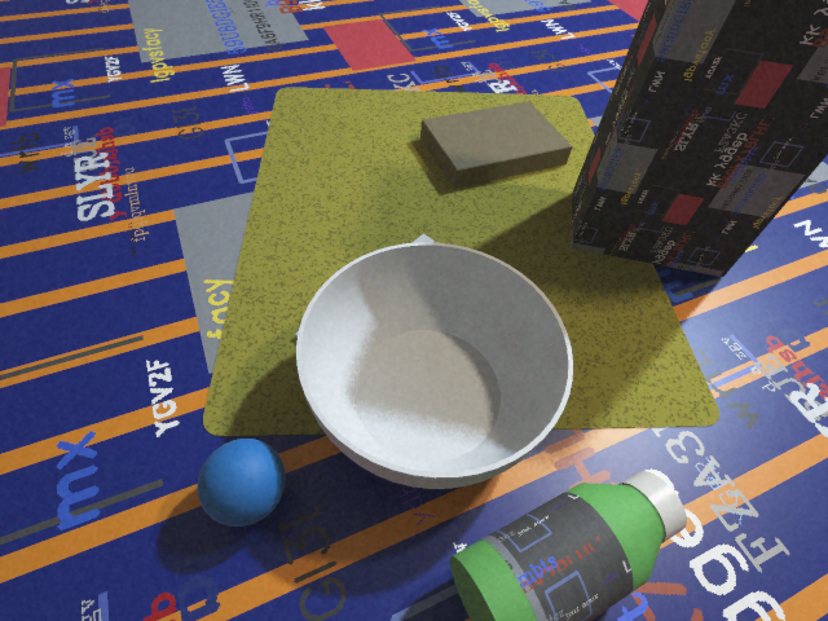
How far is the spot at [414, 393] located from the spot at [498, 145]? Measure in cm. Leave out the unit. 23.6
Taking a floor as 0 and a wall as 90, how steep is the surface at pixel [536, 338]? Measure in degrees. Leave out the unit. 73
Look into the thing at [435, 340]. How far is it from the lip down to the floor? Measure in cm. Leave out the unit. 5.3
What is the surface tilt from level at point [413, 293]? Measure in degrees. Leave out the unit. 60
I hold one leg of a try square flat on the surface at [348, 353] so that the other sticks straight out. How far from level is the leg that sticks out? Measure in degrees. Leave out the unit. 43
